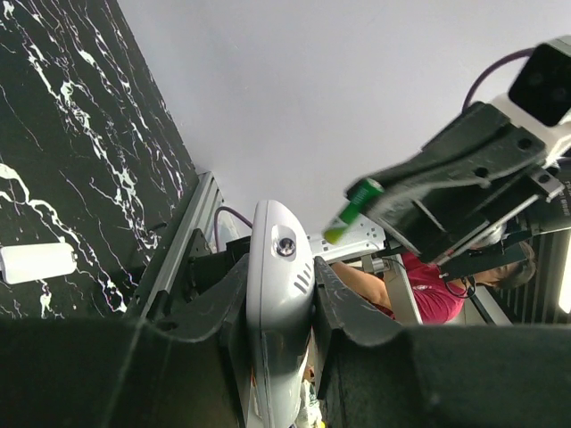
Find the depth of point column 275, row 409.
107 mm

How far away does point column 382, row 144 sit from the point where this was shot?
752 mm

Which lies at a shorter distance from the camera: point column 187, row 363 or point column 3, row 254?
point column 187, row 363

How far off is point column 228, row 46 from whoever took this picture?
642 mm

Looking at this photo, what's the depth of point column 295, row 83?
681 mm

